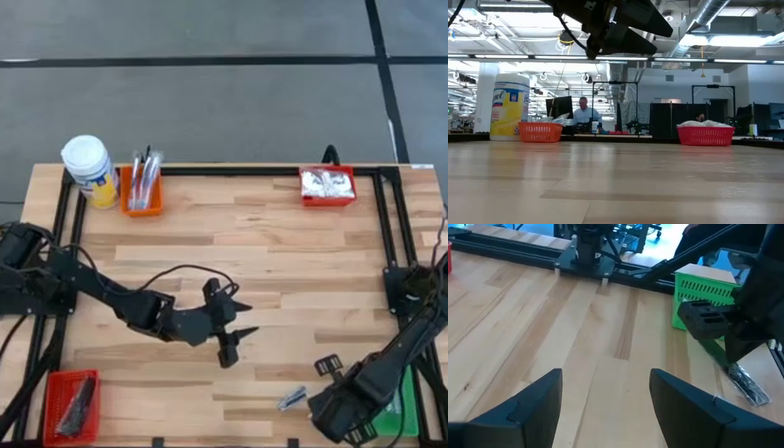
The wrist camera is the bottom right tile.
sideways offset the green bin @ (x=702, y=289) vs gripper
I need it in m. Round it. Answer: Right 0.21m.
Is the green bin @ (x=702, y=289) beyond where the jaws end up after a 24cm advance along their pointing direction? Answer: Yes.
